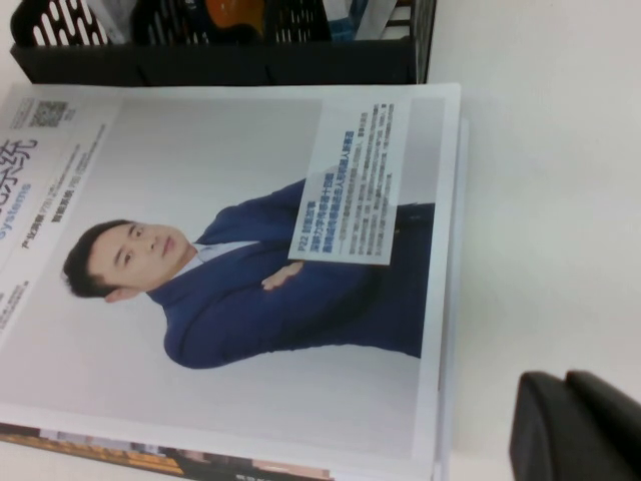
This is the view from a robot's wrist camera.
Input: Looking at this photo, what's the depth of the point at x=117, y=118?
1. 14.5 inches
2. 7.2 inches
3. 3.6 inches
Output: 1.
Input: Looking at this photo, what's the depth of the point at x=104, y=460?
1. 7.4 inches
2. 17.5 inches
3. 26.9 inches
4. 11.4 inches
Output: 4.
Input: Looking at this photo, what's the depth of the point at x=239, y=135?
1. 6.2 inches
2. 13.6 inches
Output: 2.
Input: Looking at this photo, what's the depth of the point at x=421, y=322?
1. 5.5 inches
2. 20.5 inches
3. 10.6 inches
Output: 3.
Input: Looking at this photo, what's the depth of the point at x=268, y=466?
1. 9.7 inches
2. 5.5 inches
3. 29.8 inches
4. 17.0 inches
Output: 1.
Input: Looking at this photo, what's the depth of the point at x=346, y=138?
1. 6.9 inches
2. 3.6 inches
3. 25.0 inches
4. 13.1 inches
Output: 4.
